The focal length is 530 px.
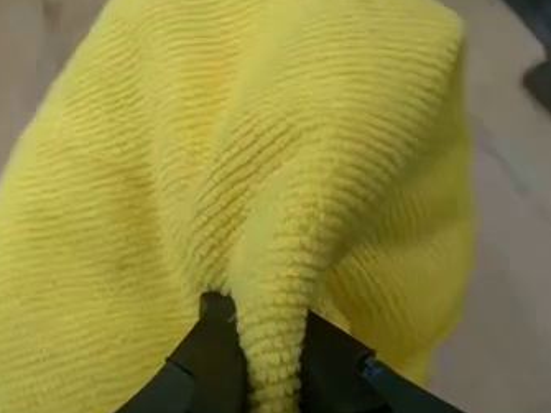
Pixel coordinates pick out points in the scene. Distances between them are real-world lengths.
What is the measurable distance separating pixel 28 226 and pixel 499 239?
0.19 meters

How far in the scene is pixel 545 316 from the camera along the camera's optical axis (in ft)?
0.72

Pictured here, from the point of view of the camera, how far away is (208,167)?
4.07 inches

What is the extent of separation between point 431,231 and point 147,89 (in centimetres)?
7.4

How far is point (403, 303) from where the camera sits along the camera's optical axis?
0.13 meters

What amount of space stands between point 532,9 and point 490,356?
18.9 cm

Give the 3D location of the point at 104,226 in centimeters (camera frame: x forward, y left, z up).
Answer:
(11.7, 3.9, -0.4)

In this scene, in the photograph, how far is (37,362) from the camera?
0.11 m

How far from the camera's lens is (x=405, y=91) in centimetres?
10.1

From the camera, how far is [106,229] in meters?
0.12

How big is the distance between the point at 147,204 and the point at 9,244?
3.5 centimetres

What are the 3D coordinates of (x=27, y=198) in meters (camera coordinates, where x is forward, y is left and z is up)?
(0.120, 0.059, 0.002)

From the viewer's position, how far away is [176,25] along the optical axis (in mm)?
123

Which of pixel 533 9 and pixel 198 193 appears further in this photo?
pixel 533 9

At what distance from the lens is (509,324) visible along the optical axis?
21.8cm

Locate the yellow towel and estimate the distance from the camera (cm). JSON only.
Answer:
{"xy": [268, 338], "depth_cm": 8.0}

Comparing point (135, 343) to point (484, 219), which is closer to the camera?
point (135, 343)

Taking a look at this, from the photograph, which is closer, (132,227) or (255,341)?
(255,341)
